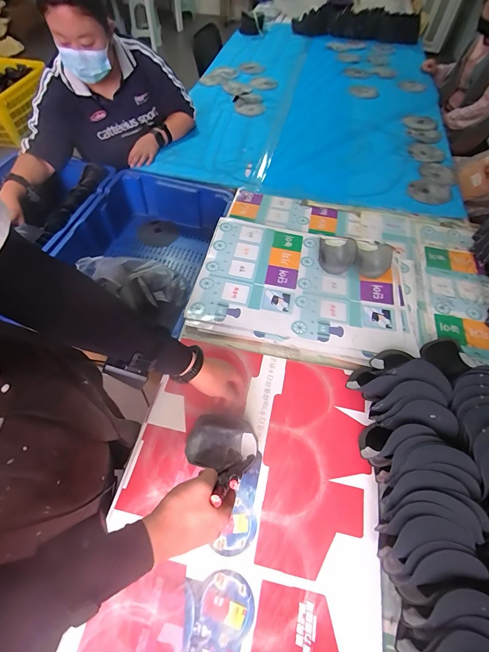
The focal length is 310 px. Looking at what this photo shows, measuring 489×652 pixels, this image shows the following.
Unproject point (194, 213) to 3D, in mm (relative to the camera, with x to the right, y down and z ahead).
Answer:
(-190, -431, 1175)

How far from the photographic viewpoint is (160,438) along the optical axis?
2.008 ft

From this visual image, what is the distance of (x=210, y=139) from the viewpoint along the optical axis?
1.32 meters

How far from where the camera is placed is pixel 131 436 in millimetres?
605

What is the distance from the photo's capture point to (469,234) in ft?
3.37

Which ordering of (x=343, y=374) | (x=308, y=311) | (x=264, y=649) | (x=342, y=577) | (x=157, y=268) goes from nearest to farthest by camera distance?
(x=264, y=649) → (x=342, y=577) → (x=343, y=374) → (x=308, y=311) → (x=157, y=268)

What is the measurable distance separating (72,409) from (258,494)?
0.36 metres

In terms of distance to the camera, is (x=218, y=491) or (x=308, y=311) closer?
(x=218, y=491)

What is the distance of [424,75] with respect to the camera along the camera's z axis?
73.67 inches

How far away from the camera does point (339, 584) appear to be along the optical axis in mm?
501

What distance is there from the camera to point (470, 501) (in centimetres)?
47.9

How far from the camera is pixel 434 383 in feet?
1.96

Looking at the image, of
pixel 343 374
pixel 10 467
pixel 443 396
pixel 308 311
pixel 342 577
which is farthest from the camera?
pixel 308 311

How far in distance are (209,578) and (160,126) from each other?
1.45 metres

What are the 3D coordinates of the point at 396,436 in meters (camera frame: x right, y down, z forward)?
(0.279, 0.202, 0.563)

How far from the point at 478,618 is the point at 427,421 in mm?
272

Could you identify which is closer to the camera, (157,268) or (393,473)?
(393,473)

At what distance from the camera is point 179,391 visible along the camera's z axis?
658 mm

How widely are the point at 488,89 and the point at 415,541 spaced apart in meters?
2.37

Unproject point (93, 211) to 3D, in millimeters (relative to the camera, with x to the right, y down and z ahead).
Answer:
(-507, -385, 1036)

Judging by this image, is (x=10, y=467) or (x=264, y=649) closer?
(x=10, y=467)

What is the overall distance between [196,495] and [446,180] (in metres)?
1.42

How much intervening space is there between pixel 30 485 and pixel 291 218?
0.94 meters
